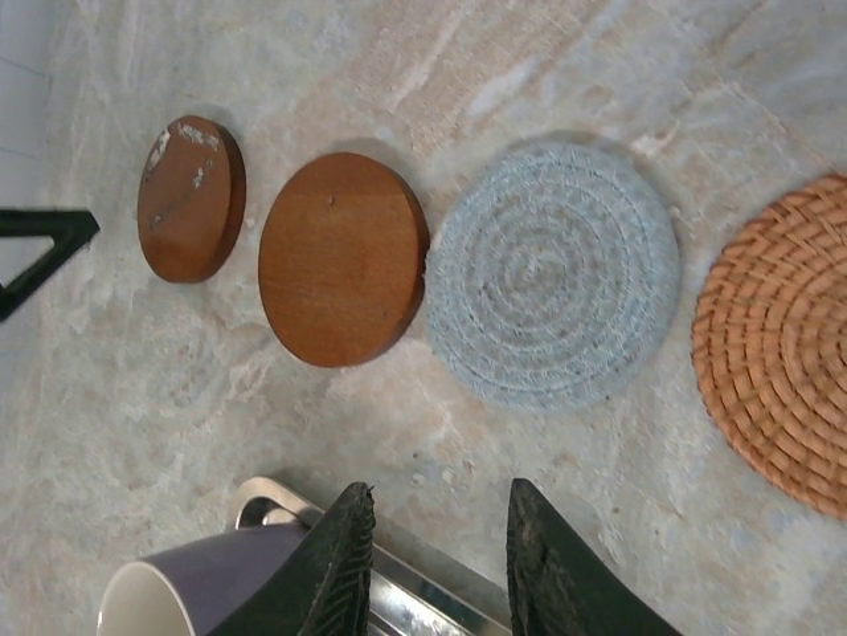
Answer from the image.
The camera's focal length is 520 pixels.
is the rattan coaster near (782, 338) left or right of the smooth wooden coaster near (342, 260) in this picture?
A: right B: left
A

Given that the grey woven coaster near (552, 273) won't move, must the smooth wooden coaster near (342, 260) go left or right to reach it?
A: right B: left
A

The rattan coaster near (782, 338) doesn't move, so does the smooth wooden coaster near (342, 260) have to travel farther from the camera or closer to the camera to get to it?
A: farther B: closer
B

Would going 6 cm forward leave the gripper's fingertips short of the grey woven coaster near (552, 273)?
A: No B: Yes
B

